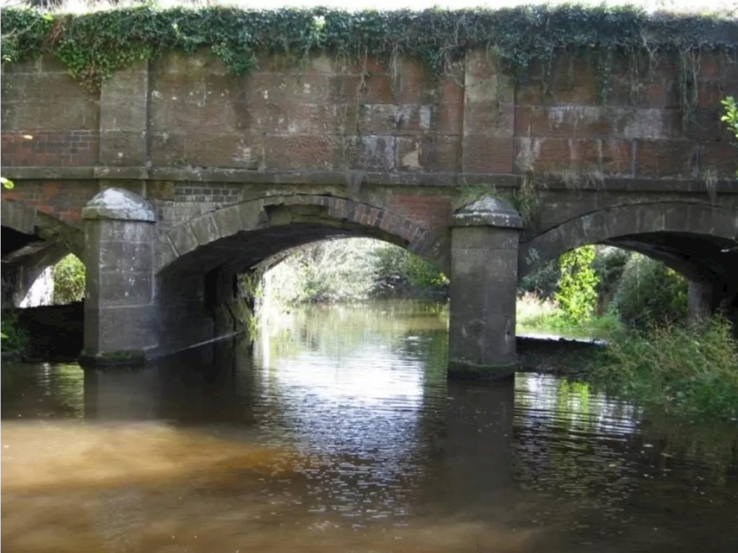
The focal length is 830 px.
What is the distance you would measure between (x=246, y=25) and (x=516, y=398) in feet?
18.8

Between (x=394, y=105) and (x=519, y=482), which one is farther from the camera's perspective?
(x=394, y=105)

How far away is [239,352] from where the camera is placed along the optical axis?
44.6 feet

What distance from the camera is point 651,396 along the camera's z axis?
9008mm

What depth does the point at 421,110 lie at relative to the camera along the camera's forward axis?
1059 cm

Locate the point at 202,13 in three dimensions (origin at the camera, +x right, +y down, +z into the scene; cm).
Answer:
(-213, -336, 1065)

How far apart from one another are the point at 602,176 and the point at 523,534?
21.6ft

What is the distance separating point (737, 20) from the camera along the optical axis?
10.4 meters

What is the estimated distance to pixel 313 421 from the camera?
7703mm

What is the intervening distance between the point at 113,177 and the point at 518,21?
552cm

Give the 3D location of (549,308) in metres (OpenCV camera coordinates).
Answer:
(4.48, 0.80, 20.69)

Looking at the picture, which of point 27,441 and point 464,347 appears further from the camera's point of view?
point 464,347

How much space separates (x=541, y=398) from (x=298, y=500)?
14.9 feet

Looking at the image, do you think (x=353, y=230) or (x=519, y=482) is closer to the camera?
(x=519, y=482)

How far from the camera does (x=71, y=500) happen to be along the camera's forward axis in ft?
16.6

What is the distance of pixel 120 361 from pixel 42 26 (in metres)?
4.49

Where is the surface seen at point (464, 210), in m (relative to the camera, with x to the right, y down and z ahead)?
(1.16, -0.80, 10.07)

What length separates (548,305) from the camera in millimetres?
21250

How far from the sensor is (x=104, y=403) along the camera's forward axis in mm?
8258

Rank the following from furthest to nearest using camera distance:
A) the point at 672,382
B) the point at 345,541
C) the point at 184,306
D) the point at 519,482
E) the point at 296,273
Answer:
1. the point at 296,273
2. the point at 184,306
3. the point at 672,382
4. the point at 519,482
5. the point at 345,541

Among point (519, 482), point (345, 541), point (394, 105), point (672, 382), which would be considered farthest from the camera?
point (394, 105)

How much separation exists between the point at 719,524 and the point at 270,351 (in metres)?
9.62

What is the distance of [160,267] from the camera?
35.7 feet
